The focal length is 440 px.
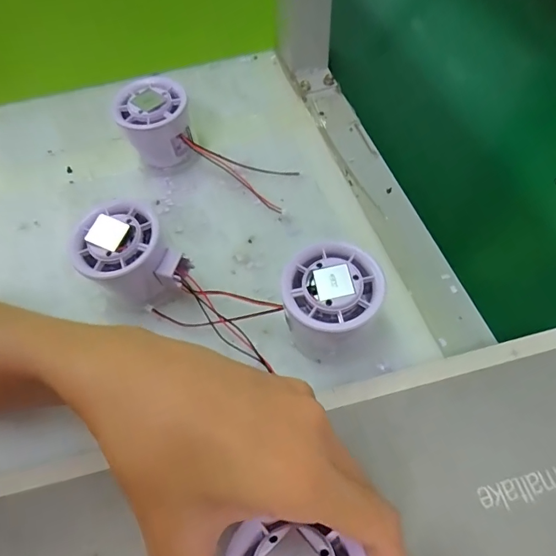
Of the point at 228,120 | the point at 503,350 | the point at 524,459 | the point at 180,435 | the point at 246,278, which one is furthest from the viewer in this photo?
the point at 228,120

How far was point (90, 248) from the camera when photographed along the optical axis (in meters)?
0.266

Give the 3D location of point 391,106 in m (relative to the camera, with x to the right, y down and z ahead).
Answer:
(0.298, -0.452, 1.151)

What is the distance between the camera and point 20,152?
0.392 metres

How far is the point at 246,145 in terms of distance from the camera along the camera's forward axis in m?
0.379

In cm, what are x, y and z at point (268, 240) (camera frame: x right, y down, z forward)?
(-0.7, -2.8, 32.7)

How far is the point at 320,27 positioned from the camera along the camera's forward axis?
41.2 cm

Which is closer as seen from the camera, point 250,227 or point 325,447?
point 325,447

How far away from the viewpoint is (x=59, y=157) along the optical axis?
0.387m

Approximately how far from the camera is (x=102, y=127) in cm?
40.5

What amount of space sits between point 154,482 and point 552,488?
0.204 metres

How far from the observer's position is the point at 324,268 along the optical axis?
0.249 metres

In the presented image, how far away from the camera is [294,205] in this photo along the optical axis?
0.346 meters

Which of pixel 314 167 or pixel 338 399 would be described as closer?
pixel 338 399

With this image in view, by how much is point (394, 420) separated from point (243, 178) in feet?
0.720

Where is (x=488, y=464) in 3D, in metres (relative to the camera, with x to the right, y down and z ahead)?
(0.113, 0.100, 0.235)

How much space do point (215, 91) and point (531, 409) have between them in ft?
1.184

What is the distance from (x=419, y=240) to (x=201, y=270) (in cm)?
16.2

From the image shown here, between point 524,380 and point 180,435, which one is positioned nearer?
point 180,435

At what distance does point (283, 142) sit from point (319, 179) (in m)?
0.051

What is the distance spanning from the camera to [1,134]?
15.92 inches

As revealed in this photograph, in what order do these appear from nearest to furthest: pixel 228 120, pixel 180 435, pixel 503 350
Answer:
pixel 180 435 < pixel 503 350 < pixel 228 120

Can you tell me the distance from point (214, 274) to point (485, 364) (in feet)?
0.615
